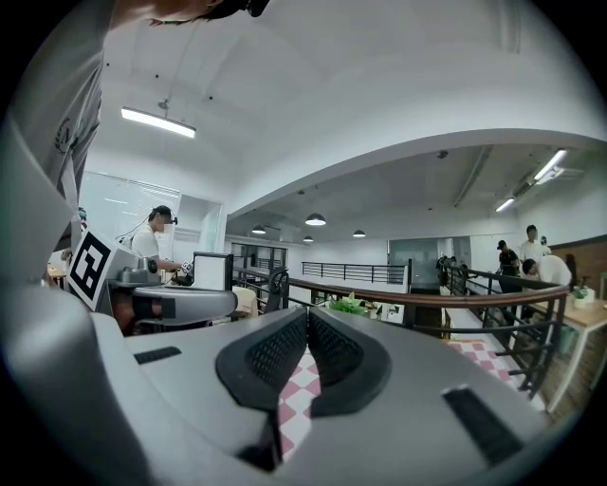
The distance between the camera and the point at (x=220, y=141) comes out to 2.49 m.
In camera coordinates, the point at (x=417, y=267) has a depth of 5.35 m.
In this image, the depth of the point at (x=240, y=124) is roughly 2.23 m.
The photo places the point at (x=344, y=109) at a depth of 1.30 m.
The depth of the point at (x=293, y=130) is 1.89 m.
